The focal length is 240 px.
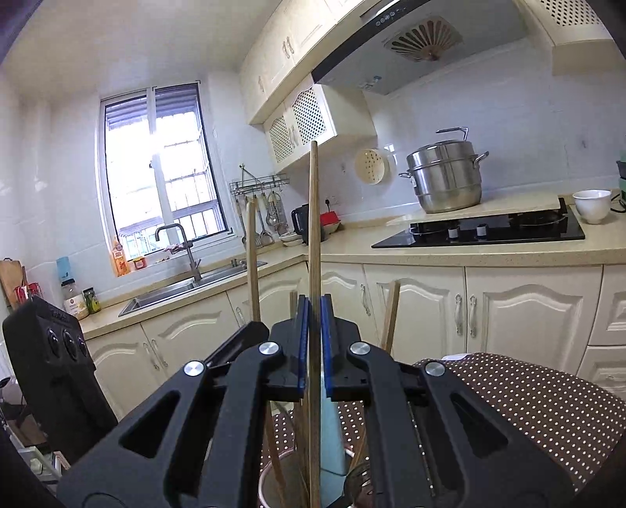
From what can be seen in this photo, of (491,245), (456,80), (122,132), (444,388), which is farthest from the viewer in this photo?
(122,132)

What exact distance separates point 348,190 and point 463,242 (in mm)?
1164

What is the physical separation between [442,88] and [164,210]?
1.900m

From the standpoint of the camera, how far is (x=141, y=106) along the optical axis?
1.377 metres

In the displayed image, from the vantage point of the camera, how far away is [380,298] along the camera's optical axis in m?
0.888

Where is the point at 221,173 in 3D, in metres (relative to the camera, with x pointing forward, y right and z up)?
(1.697, -0.709, 0.538)

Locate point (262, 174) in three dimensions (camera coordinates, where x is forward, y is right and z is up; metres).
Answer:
(1.819, -0.413, 0.548)

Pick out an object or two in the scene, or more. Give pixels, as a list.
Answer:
- dotted table [528,395]
- pink cup [274,479]

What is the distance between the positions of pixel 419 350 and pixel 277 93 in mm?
1630

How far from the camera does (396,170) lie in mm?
1313

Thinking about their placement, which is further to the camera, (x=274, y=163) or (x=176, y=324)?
(x=274, y=163)

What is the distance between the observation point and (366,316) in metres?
0.986

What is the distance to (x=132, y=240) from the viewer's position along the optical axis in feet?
4.585

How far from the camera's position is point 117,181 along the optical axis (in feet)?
4.357

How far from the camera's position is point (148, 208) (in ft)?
4.836

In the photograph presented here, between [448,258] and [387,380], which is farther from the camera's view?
[448,258]

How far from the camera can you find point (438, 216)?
2.467 ft

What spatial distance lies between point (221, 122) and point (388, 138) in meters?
1.283
